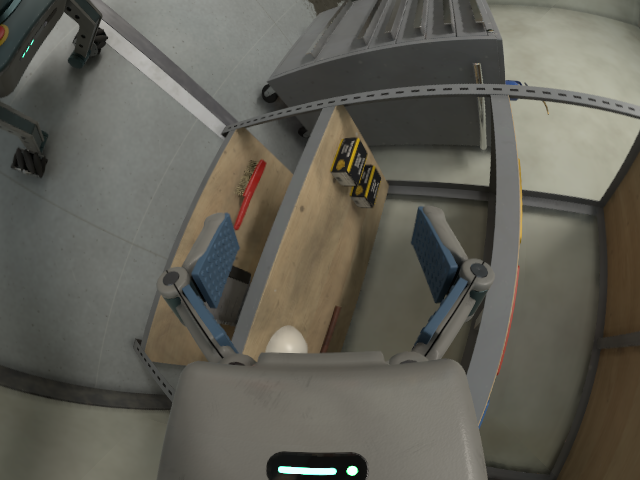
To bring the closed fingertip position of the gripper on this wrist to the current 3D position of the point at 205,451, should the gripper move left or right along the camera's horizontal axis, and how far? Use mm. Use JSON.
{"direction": "left", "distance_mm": 25}

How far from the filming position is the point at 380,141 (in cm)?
105.7

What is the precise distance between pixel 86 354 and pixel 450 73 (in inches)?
56.88

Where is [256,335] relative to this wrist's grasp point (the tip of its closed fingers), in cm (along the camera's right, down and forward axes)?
(-13.0, 19.9, 35.6)

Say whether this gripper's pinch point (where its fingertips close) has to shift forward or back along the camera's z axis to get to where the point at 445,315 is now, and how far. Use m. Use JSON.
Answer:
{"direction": "back", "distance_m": 0.060}

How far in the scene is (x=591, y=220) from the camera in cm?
54.5

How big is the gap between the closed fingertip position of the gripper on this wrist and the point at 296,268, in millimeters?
447

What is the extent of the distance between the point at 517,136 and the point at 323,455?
1191mm

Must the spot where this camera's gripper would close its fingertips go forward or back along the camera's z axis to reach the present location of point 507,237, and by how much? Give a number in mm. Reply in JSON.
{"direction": "forward", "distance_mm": 176}

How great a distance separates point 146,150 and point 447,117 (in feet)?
3.379

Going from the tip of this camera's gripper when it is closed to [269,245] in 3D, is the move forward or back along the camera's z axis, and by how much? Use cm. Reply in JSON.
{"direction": "forward", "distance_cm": 40.1}

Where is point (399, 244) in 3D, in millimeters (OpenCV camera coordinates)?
(282, 16, 902)

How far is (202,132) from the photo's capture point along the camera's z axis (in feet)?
2.781

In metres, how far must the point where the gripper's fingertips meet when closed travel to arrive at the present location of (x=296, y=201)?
0.423

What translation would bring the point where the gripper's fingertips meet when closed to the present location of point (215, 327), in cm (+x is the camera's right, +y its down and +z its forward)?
(-3.6, 3.6, -5.9)

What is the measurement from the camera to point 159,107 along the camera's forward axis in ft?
2.253

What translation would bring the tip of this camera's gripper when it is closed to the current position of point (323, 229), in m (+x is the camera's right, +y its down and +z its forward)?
(0.007, -0.019, 0.506)

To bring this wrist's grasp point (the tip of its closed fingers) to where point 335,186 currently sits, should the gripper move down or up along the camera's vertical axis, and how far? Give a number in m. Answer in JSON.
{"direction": "up", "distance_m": 0.130}

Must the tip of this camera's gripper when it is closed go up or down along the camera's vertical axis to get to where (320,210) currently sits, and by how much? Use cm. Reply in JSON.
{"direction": "up", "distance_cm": 6.3}

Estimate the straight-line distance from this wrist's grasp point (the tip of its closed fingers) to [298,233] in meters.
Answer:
0.432
